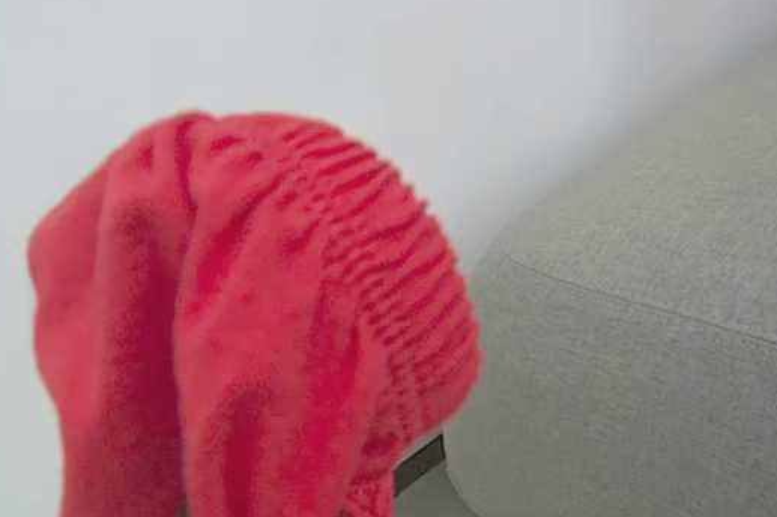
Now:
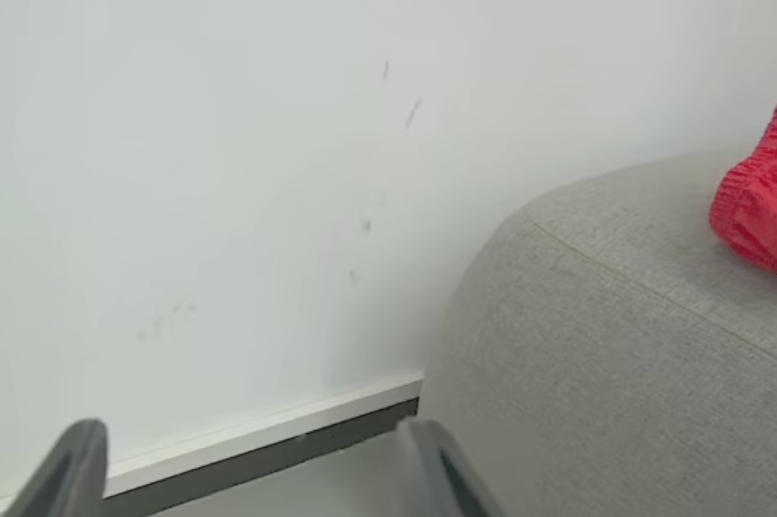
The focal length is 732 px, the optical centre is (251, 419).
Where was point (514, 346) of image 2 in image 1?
[529, 392]
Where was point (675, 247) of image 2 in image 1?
[668, 254]
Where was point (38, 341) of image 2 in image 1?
[43, 514]
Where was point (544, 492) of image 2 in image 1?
out of view
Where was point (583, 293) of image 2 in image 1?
[587, 326]
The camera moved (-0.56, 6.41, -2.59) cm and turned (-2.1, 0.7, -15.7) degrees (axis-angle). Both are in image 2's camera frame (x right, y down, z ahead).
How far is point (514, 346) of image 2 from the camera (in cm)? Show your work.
In image 1: (529, 392)
Lens distortion: small
Without the rotation = (529, 392) rotated by (2.1, -0.7, 15.7) degrees = (520, 440)
Parallax in y = 440 - 346 = 94 px
Pixels from centre = 440 - 419 = 21 px
Depth = (focal length × move down - pixels from centre × move ahead) / parallax = (732 × 6.41 - 21 × (-2.59)) / 94 = (4692.12 - (-54.39)) / 94 = 4746.51 / 94 = 50.5 cm
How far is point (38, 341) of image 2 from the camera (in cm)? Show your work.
In image 1: (43, 514)
Lens distortion: small
Without the rotation = (43, 514) rotated by (2.1, -0.7, 15.7) degrees = (20, 426)
Parallax in y = 426 - 341 = 85 px
Pixels from centre = 426 - 419 = 7 px
Depth = (focal length × move down - pixels from centre × move ahead) / parallax = (732 × 6.41 - 7 × (-2.59)) / 85 = (4692.12 - (-18.13)) / 85 = 4710.25 / 85 = 55.4 cm
